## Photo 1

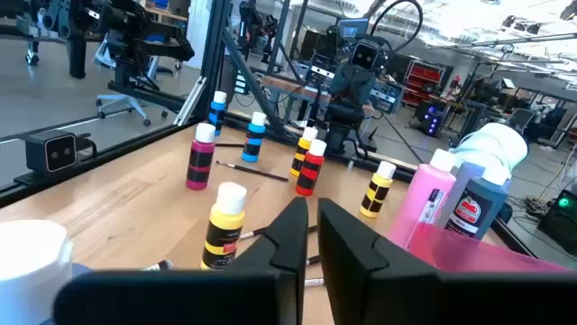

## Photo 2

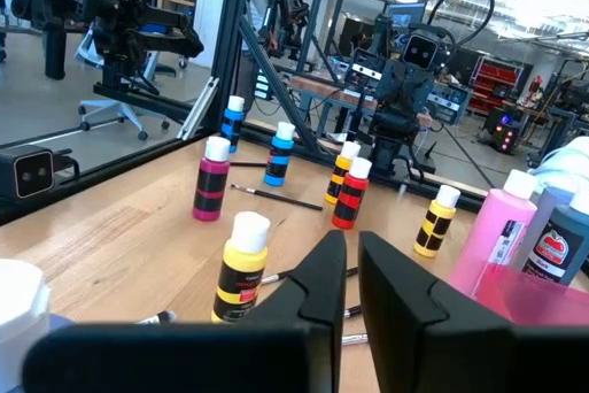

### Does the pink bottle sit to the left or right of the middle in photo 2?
right

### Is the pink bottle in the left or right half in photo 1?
right

